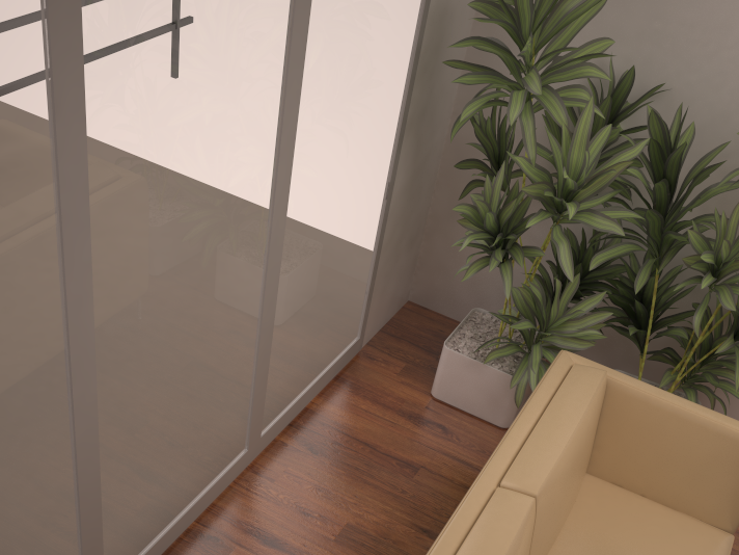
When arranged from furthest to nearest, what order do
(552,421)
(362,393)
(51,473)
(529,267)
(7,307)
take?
(529,267) > (362,393) > (552,421) > (51,473) > (7,307)

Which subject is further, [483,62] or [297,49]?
[483,62]

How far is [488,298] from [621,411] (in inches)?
60.4

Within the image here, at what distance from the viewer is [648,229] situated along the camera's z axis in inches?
148

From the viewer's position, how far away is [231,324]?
10.6 feet

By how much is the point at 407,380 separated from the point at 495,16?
5.72ft

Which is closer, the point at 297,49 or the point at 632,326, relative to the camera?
the point at 297,49

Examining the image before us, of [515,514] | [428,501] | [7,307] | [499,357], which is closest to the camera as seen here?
[7,307]

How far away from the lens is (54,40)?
196cm

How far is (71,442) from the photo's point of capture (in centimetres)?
253

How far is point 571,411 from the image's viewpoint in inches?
126

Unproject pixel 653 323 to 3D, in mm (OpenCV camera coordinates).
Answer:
(1259, 211, 4172)

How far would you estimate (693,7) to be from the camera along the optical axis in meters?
3.94

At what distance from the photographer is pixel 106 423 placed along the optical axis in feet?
8.76

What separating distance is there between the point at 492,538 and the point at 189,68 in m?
1.55

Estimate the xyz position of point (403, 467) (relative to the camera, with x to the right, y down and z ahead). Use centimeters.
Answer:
(15, 84, 402)

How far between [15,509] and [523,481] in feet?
5.01

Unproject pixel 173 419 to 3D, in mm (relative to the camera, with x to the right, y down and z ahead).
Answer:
(-667, 479, 3064)

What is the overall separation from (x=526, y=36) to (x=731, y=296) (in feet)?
3.96

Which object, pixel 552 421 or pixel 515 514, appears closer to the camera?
pixel 515 514

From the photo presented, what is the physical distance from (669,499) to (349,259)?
1.64 metres

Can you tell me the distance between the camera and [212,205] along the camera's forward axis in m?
2.80

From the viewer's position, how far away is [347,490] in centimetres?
384
